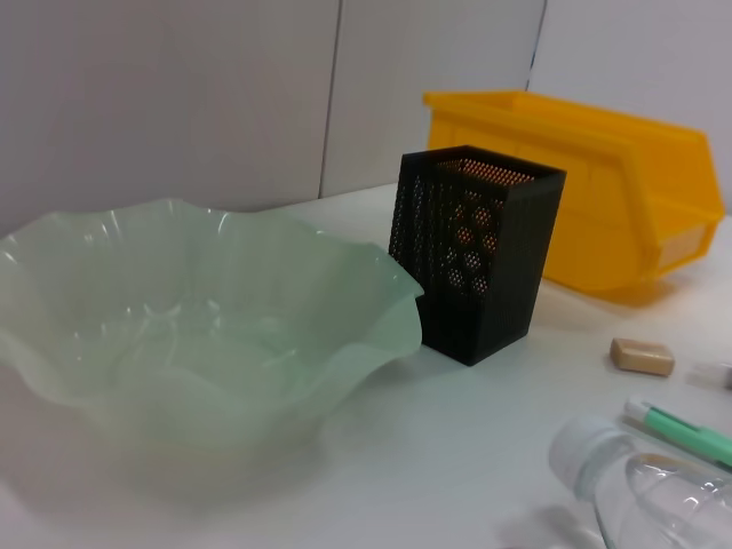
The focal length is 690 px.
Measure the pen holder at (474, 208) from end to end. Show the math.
Physical size: about 13.2 cm
Opposite edges: (439, 350), (487, 152)
Size in pixels = sqrt((487 - 439)^2 + (350 - 152)^2) = 204 px
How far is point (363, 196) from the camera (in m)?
0.705
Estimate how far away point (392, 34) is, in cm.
67.9
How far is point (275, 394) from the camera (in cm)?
35.1
